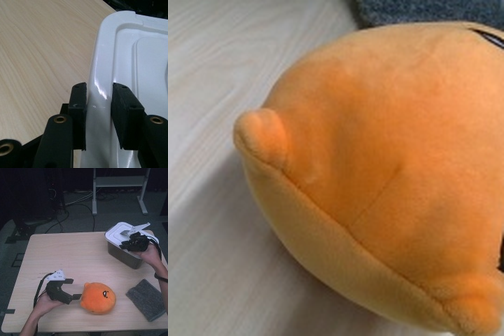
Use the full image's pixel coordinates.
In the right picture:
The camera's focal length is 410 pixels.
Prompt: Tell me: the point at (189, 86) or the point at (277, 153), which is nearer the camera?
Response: Comparing the point at (189, 86) with the point at (277, 153), the nearer to the camera is the point at (277, 153).

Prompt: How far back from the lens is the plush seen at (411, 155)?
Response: The camera depth at the plush seen at (411, 155) is 5.1 inches.

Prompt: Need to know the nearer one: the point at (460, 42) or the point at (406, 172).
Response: The nearer to the camera, of the point at (460, 42) and the point at (406, 172), is the point at (406, 172).

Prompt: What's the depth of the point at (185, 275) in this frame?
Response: The distance between the lens and the point at (185, 275) is 6.9 inches.

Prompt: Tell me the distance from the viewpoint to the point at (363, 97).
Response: Seen from the camera, the point at (363, 97) lies at a depth of 5.4 inches.

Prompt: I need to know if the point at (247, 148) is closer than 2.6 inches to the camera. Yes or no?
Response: no

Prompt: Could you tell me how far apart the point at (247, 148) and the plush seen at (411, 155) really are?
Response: The distance from the point at (247, 148) to the plush seen at (411, 155) is 2.1 inches.

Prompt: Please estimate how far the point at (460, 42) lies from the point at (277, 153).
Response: The point at (460, 42) and the point at (277, 153) are 3.1 inches apart.

